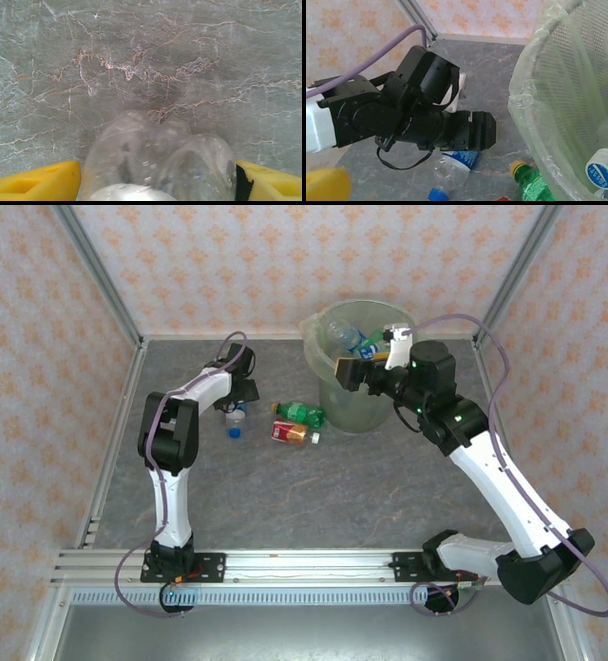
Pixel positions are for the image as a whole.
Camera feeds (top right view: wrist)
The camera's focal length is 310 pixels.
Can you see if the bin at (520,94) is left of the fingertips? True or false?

False

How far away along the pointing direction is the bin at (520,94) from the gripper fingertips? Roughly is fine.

0.13 meters

